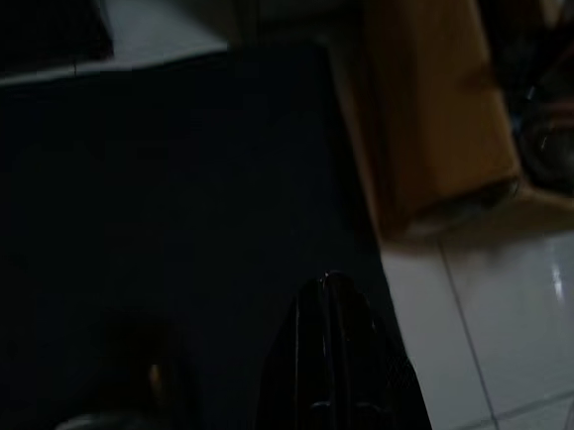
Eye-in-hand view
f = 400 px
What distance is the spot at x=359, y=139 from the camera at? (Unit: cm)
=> 68.0cm.
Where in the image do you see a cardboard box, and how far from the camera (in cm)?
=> x=430, y=104, 43.4cm
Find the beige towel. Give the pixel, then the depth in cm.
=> There isn't a beige towel in this view.
